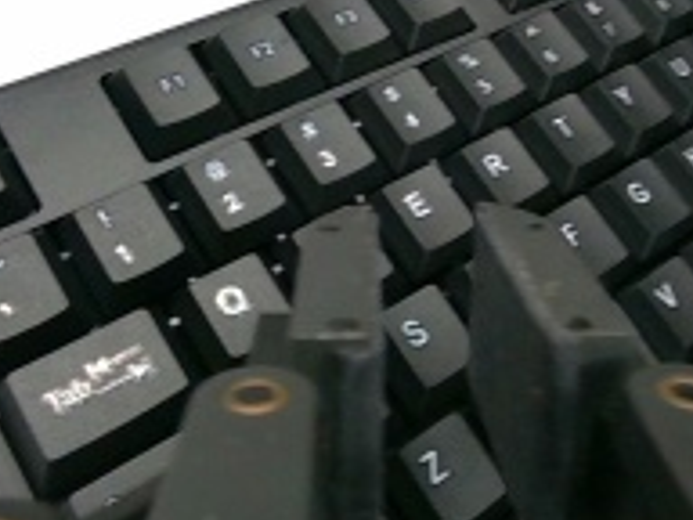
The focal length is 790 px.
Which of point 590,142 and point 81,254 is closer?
point 81,254

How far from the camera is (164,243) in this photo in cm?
12.4

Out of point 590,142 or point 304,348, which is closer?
point 304,348

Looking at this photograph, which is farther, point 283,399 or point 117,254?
point 117,254

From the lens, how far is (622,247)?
150mm

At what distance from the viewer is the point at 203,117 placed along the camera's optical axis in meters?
0.135

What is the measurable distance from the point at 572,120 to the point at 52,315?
102 millimetres

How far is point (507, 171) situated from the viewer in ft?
0.477

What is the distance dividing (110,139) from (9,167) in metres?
0.017

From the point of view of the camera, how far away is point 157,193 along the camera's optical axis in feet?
0.423

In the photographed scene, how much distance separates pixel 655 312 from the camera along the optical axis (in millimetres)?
141

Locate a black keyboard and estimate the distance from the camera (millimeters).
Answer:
(680,55), 170 millimeters

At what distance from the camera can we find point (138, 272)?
4.76 inches

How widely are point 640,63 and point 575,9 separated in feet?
0.061

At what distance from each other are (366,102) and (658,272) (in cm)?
6.3

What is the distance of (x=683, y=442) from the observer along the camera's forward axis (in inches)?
2.48

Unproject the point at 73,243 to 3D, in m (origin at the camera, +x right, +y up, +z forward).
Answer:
(-0.043, 0.003, 0.123)

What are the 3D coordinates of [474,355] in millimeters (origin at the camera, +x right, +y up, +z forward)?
(18, -14, 113)
